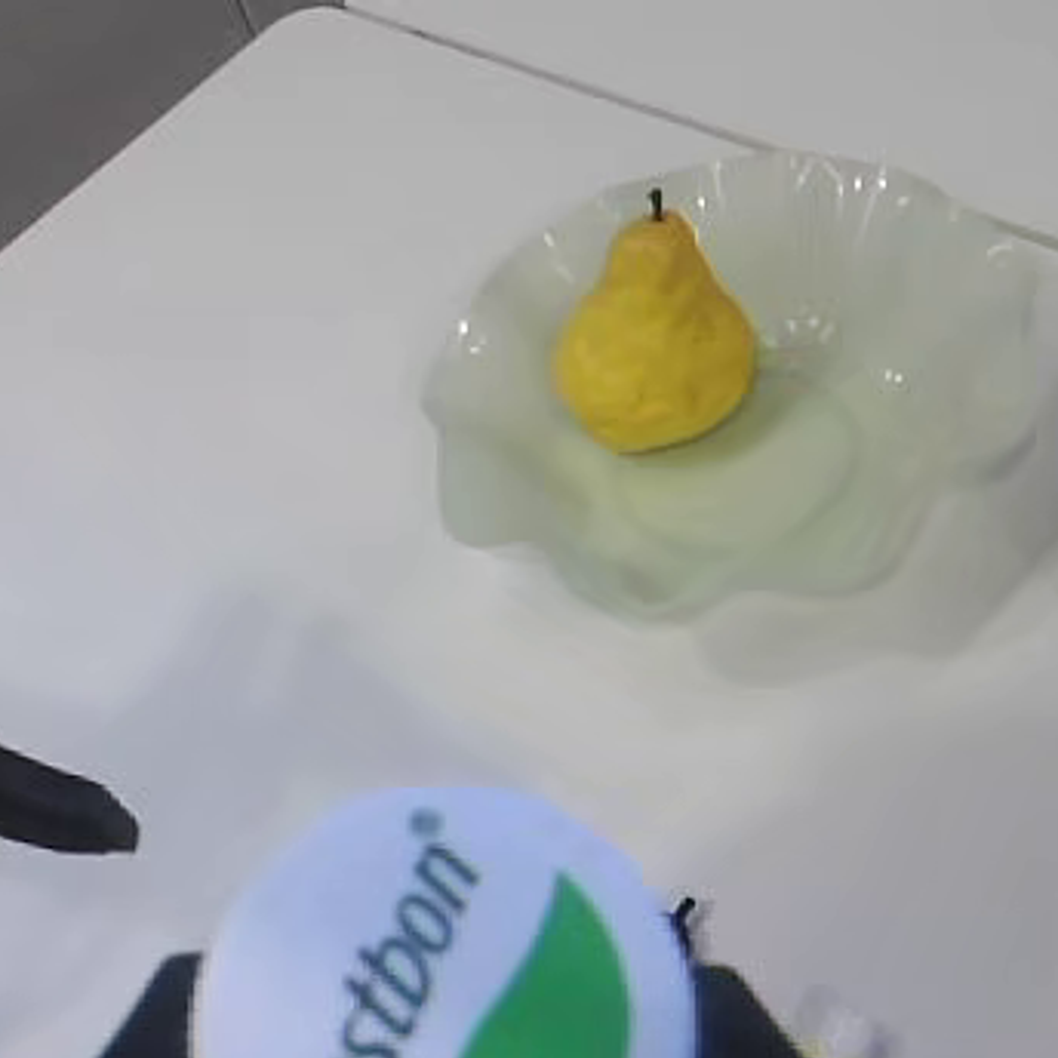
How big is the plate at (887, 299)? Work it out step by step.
Actual size: about 21.3 cm
Opposite edges: (434, 424), (1028, 341)
Size in pixels = sqrt((1028 - 434)^2 + (424 - 341)^2) = 600 px
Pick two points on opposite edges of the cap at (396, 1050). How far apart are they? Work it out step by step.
Actual size: about 3.2 cm
Opposite edges: (192, 1050), (693, 1050)
Size in pixels = 693 - 192 = 501 px
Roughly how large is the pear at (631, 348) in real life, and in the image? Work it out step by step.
Actual size: about 7.1 cm
Opposite edges: (564, 401), (717, 282)
Size in pixels = sqrt((717 - 564)^2 + (401 - 282)^2) = 194 px
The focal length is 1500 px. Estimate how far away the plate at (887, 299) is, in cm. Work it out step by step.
Depth = focal length * actual size / size in pixels = 1500 * 21.3 / 600 = 53.2 cm
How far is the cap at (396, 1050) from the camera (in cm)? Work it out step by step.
Depth = focal length * actual size / size in pixels = 1500 * 3.2 / 501 = 9.6 cm
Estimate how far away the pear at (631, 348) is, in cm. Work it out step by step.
Depth = focal length * actual size / size in pixels = 1500 * 7.1 / 194 = 54.9 cm
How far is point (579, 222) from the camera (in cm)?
61.0
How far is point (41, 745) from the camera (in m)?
0.61
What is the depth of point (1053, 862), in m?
0.46
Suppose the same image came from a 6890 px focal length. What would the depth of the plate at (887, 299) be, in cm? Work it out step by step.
Depth = focal length * actual size / size in pixels = 6890 * 21.3 / 600 = 244.6 cm
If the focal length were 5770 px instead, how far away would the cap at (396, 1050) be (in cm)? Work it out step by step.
Depth = focal length * actual size / size in pixels = 5770 * 3.2 / 501 = 36.9 cm
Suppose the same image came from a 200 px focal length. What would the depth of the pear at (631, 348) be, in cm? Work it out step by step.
Depth = focal length * actual size / size in pixels = 200 * 7.1 / 194 = 7.3 cm
